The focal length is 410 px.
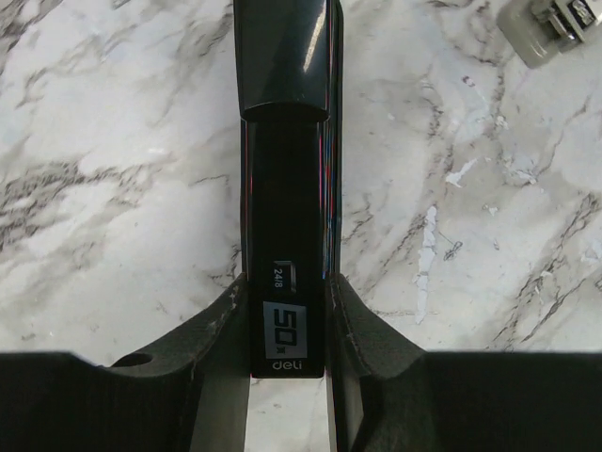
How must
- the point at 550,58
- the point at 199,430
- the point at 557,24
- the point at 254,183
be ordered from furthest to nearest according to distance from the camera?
the point at 550,58, the point at 557,24, the point at 254,183, the point at 199,430

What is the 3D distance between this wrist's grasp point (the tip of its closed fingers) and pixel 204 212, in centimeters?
6.0

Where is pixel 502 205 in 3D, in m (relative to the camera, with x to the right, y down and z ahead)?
(0.102, -0.010, 0.202)

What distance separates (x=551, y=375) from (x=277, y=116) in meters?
0.093

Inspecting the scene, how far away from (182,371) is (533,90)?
8.00 inches

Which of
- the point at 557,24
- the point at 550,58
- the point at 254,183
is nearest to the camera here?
the point at 254,183

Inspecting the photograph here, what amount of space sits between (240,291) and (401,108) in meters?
0.117

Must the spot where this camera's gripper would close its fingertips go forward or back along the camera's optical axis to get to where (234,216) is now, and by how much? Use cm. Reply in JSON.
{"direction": "forward", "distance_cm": 3.7}

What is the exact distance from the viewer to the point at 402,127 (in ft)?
0.616

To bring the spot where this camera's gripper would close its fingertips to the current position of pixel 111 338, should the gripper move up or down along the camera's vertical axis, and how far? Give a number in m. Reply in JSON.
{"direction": "down", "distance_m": 0.032}

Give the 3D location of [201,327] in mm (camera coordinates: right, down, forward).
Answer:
(-23, 23, 93)

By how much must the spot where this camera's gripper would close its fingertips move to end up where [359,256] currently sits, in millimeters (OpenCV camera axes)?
(32, -6, 49)

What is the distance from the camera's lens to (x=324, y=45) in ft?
0.358

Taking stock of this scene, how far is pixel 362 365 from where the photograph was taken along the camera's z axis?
0.069 metres

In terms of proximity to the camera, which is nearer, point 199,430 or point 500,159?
point 199,430

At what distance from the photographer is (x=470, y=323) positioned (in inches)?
8.40

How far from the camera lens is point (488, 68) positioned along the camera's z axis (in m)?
0.187

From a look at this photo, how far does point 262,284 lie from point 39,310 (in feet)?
0.410

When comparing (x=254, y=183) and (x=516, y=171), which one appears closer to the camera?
(x=254, y=183)

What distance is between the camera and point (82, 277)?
0.183 metres

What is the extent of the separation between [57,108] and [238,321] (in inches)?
4.99

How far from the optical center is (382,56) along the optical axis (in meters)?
0.180

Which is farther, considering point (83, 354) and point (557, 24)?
point (83, 354)

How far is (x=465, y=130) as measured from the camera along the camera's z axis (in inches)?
7.55

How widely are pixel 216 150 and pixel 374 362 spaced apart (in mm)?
133

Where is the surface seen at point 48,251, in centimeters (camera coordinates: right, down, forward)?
(-11.0, 1.1, 17.9)

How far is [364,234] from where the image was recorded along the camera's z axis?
0.196 meters
